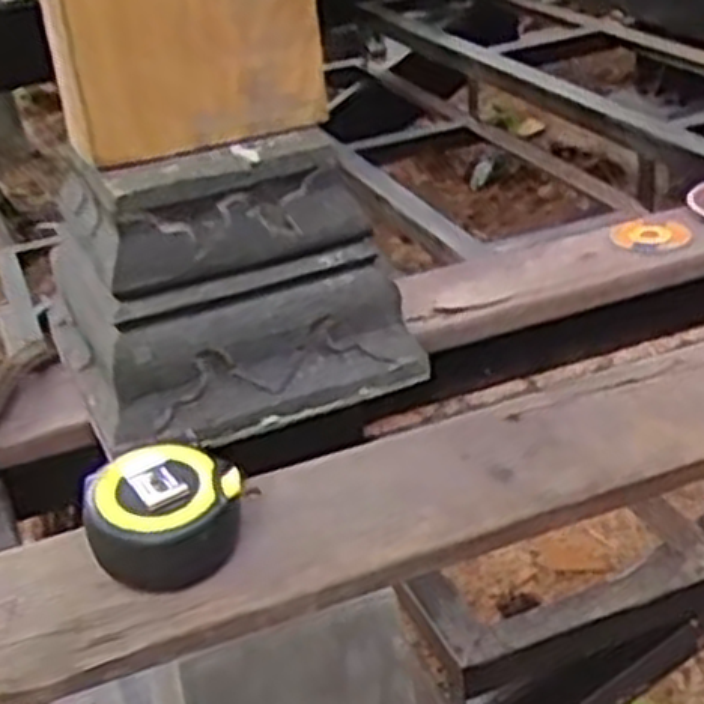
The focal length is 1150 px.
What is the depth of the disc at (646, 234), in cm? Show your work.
Edge pixels: (608, 234), (693, 238)
Real size ≈ 6.5 cm
Apparent size = √((693 − 608)² + (238 − 234)²) = 85 px
Depth = focal length × real size ÷ apparent size = 1150 × 6.5 ÷ 85 = 87.9 cm
